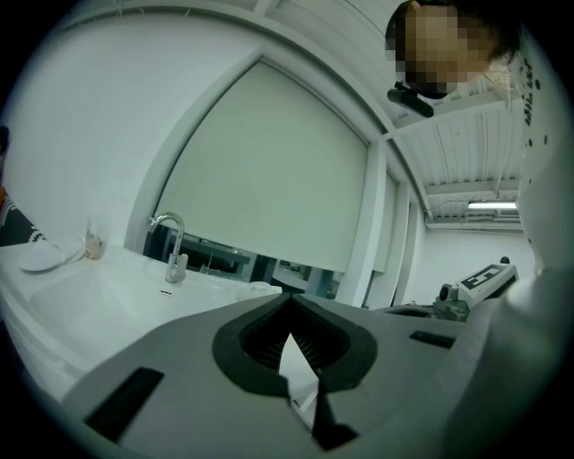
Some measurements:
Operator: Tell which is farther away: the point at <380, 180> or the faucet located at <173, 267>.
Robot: The point at <380, 180>
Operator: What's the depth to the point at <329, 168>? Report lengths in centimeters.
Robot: 107.9cm
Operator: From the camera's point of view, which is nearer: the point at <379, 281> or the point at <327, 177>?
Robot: The point at <327, 177>
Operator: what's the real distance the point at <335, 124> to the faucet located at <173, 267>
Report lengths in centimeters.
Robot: 166.3cm
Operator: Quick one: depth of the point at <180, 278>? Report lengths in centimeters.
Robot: 38.9cm
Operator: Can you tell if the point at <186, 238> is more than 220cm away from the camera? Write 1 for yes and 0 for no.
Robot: 0
